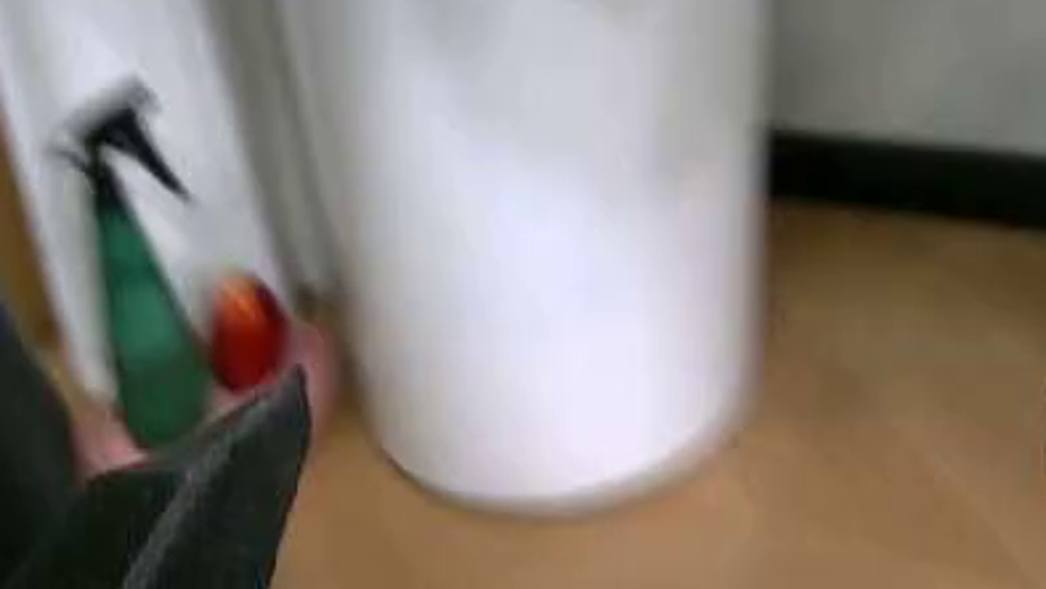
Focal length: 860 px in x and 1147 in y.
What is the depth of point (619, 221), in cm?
57.2
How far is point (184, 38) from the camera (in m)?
0.750
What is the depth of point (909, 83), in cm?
92.0
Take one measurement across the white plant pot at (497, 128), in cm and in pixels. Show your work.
Real size ≈ 32.4 cm
Opposite edges: (311, 128), (757, 128)
Size in pixels = 757 − 311 = 446 px
